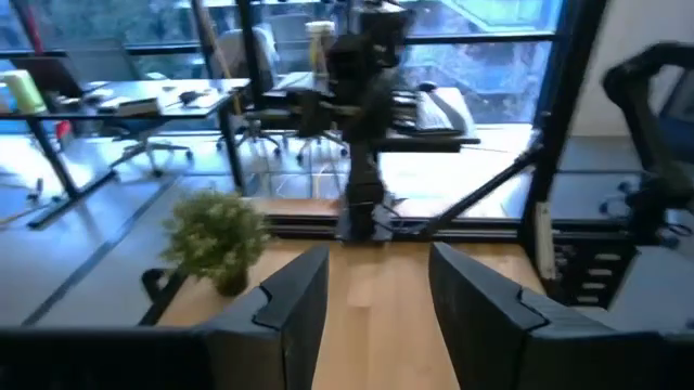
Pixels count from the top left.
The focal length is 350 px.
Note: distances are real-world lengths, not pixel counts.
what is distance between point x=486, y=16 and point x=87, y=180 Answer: ~376.2 cm.
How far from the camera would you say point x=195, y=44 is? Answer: ~335.3 cm.
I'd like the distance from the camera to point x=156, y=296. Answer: ~67.0 cm.
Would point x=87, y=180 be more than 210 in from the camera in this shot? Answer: Nope.
